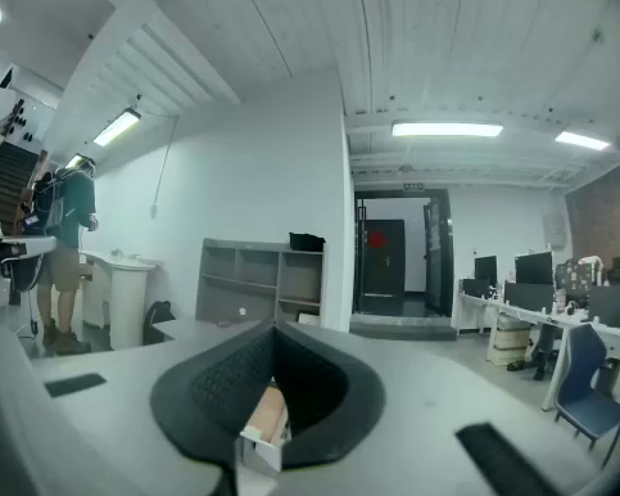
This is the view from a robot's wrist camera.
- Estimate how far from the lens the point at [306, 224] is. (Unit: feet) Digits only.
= 4.0
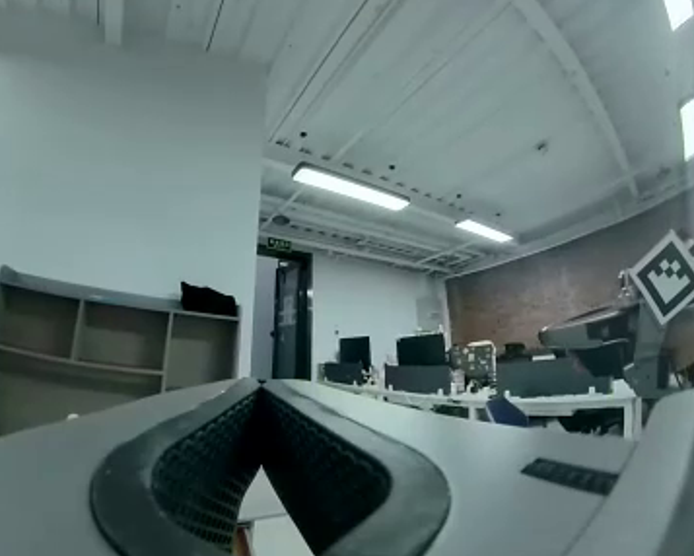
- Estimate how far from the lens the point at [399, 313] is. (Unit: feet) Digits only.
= 17.2
